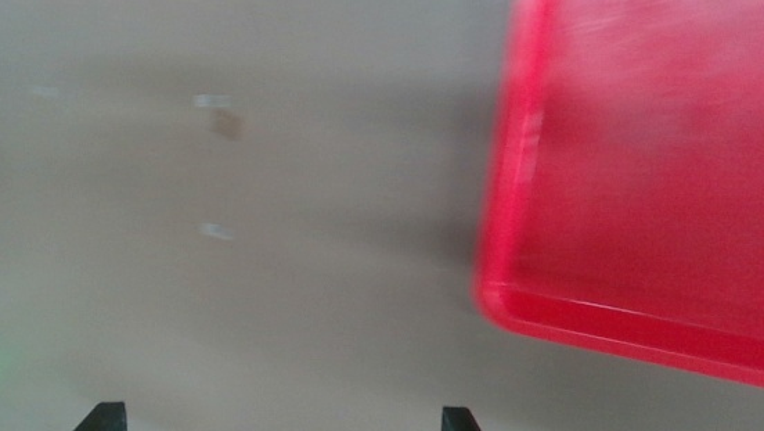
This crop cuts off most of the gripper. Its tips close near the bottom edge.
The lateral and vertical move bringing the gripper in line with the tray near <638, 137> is 23 centimeters to the right and 9 centimeters up.
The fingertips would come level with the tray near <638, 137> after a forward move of 22 centimeters.
